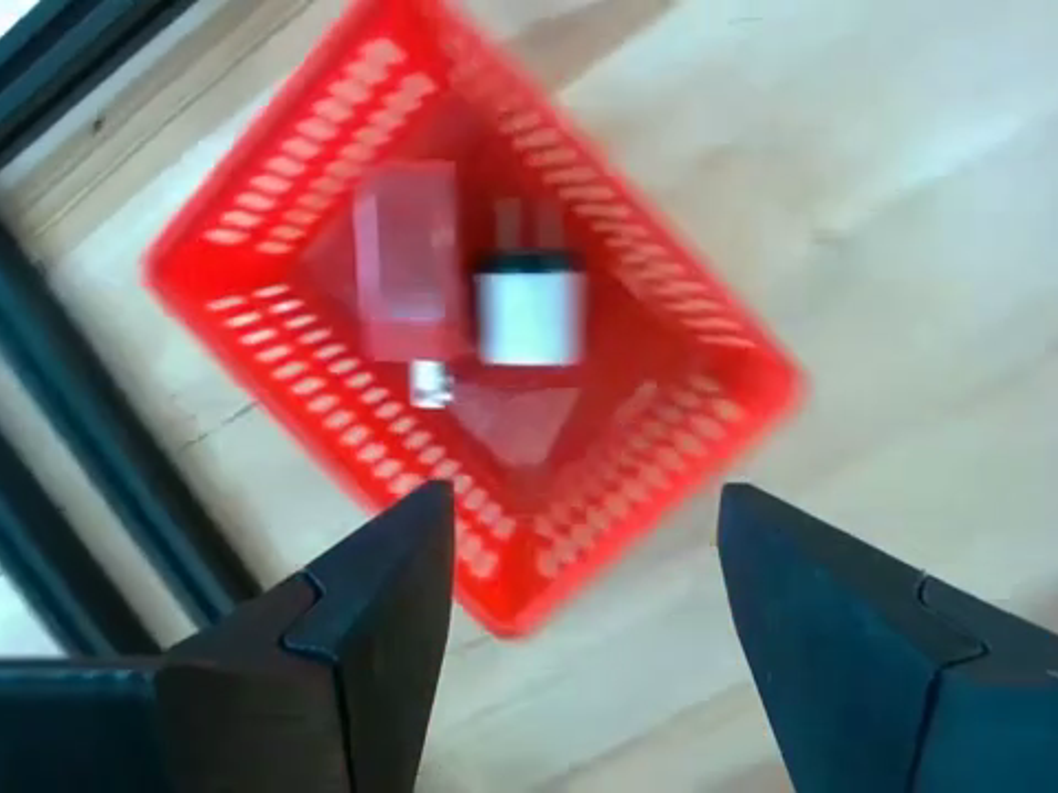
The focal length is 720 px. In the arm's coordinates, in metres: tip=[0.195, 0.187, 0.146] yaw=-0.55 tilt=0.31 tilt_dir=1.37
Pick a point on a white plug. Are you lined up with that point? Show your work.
White plug: at (525, 309)
Spot straight below the gripper: (594, 432)
Offset right in the picture ≈ -0.020 m
Offset up in the picture ≈ 0.040 m
Picture right, in the arm's axes = (cos(yaw), sin(yaw)) = (cos(-0.55), sin(-0.55)) = (0.853, -0.523)
Picture up, in the arm's axes = (-sin(yaw), cos(yaw)) = (0.523, 0.853)
Move = offset right × picture right + offset up × picture up = -0.020 × (0.853, -0.523) + 0.040 × (0.523, 0.853) = (0.004, 0.045) m
Target = tip + move = (0.195, 0.187) + (0.004, 0.045) = (0.199, 0.232) m
Distance to move = √(0.004² + 0.045²) = 0.045 m
Lined up (within 0.02 m)? 0.045 ≥ 0.02, so no
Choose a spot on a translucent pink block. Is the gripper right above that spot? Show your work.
Translucent pink block: at (406, 265)
Spot straight below the gripper: (594, 432)
Offset right in the picture ≈ -0.052 m
Offset up in the picture ≈ 0.052 m
Picture right, in the arm's axes = (cos(yaw), sin(yaw)) = (cos(-0.55), sin(-0.55)) = (0.853, -0.523)
Picture up, in the arm's axes = (-sin(yaw), cos(yaw)) = (0.523, 0.853)
Move = offset right × picture right + offset up × picture up = -0.052 × (0.853, -0.523) + 0.052 × (0.523, 0.853) = (-0.017, 0.072) m
Target = tip + move = (0.195, 0.187) + (-0.017, 0.072) = (0.178, 0.259) m
Distance to move = √((-0.017)² + 0.072²) = 0.074 m
Lined up (within 0.02 m)? 0.074 ≥ 0.02, so no
